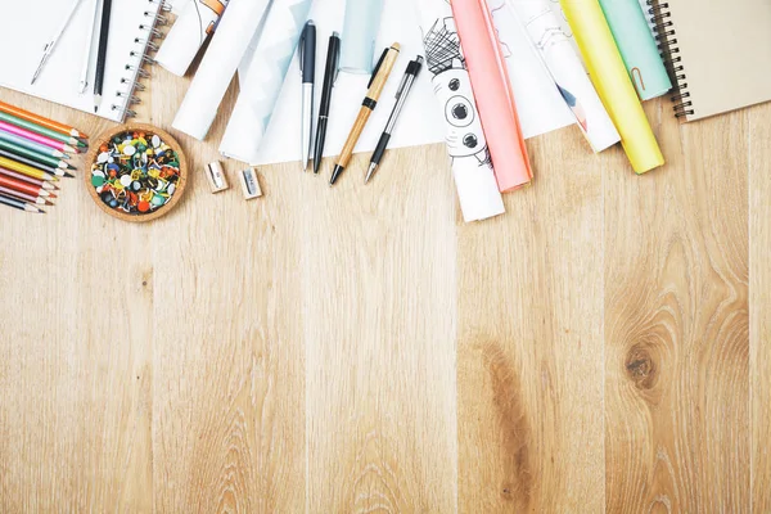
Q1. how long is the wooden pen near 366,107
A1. It's about 14.9 cm long.

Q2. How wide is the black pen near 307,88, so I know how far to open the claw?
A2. Somewhere near 1.0 cm.

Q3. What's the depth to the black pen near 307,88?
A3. Around 66.4 cm.

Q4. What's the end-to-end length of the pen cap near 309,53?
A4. That's around 5.8 cm.

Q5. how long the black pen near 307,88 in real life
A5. That's around 14.1 cm.

